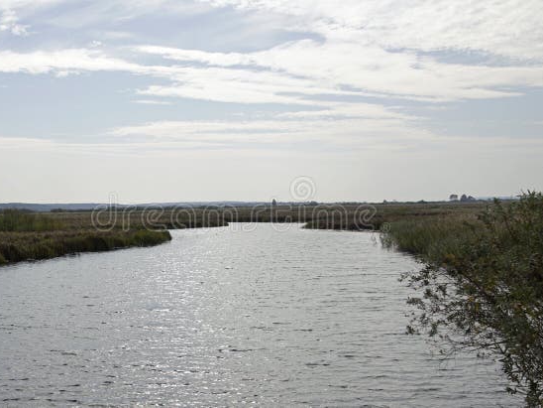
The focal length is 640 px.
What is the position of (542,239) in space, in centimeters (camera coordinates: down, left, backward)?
(51, -385, -930)

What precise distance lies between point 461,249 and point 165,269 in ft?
101

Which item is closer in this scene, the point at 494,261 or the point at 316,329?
the point at 494,261

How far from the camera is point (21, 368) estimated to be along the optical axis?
16.3 metres

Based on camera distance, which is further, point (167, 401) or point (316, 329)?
point (316, 329)

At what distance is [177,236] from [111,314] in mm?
50716

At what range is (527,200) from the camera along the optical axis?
32.7 feet

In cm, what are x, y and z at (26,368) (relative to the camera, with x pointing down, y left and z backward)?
(427, 637, -1630)

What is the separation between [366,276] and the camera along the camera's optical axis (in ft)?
110

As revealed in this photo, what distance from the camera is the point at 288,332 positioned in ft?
68.3

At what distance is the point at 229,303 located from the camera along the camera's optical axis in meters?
27.0

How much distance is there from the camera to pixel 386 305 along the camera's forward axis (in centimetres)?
2477

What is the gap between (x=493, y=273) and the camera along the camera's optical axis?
32.5ft

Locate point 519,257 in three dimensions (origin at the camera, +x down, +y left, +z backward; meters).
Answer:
(0.78, -3.60, -9.47)

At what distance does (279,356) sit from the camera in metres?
17.6

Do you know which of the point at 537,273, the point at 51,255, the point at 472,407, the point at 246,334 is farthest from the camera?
the point at 51,255

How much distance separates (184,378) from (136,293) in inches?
574

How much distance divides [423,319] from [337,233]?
60535 millimetres

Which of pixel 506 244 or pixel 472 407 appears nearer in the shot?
pixel 506 244

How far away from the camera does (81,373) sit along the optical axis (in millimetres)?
15866

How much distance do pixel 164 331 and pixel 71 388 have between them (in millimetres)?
6803

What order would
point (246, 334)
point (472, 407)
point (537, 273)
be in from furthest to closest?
point (246, 334), point (472, 407), point (537, 273)

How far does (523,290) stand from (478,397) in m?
5.80
